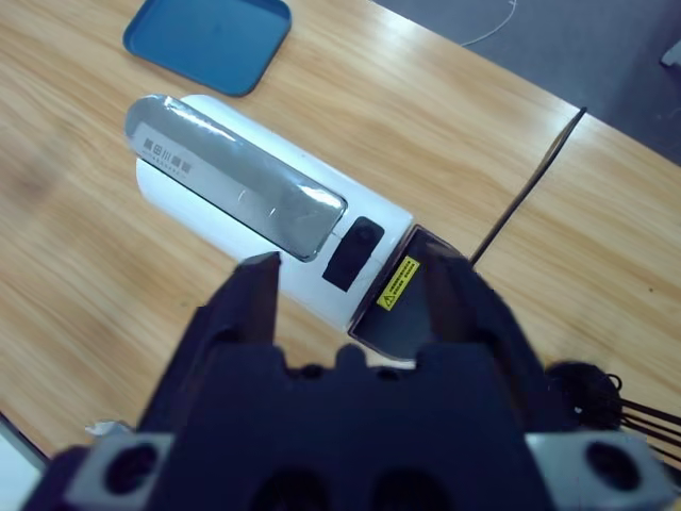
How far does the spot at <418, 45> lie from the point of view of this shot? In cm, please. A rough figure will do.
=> The z-distance from the camera to the spot at <418, 45> is 46cm.
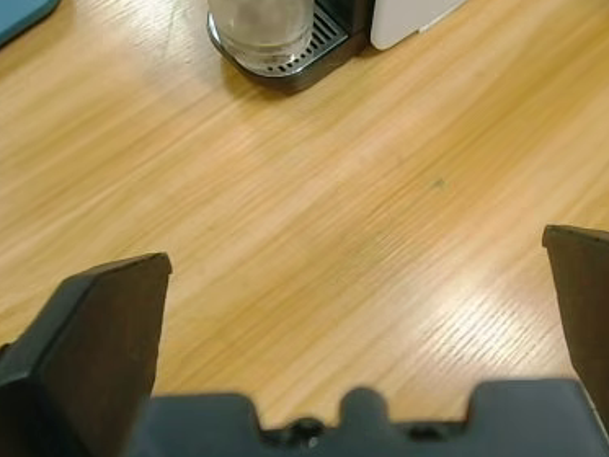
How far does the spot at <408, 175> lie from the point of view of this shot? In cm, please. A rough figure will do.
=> The z-distance from the camera to the spot at <408, 175> is 35cm.
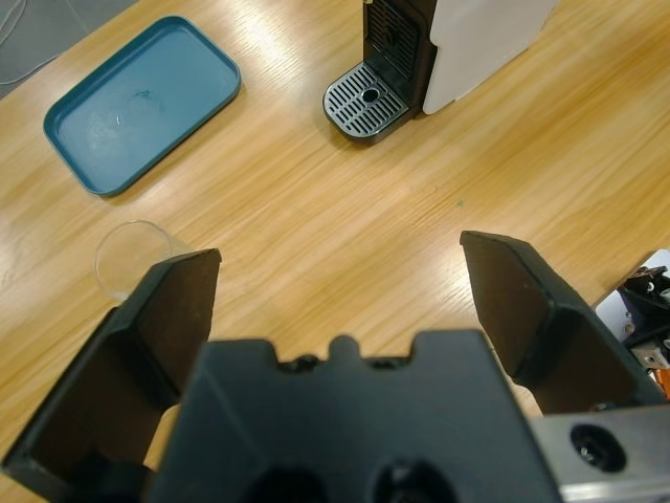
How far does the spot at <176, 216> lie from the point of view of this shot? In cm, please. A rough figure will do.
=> The z-distance from the camera to the spot at <176, 216> is 37cm.
